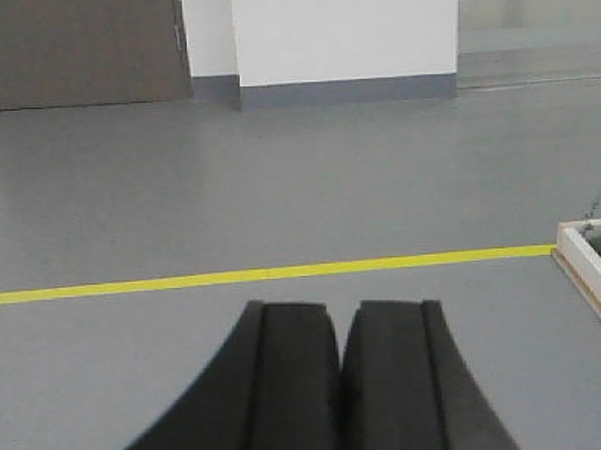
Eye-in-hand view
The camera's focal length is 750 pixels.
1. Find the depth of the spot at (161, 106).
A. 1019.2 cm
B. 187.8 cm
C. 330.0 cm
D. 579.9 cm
C
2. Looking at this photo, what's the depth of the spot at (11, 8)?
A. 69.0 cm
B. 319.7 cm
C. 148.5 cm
B
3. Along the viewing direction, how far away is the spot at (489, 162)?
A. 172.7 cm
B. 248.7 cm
B
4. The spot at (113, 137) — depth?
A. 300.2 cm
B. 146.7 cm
A
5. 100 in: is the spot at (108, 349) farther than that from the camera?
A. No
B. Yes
A
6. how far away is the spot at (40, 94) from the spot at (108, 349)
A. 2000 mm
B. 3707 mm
A
